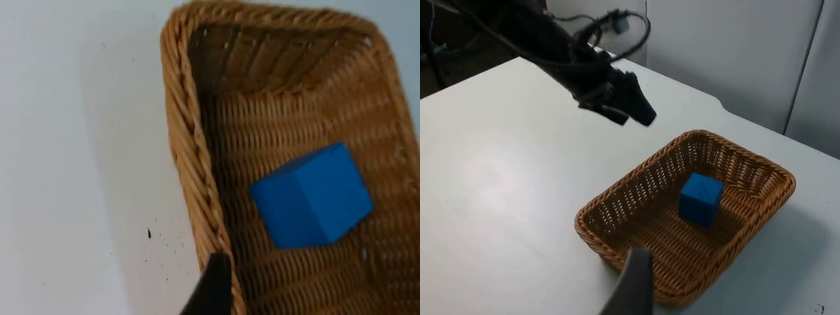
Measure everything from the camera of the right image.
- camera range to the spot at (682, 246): 57.4 centimetres.
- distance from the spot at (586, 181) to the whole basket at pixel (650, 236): 16.3 centimetres.
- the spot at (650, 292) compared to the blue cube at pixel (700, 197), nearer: The spot at (650, 292).
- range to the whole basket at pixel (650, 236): 58.8 centimetres.
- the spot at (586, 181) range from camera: 68.7 centimetres.
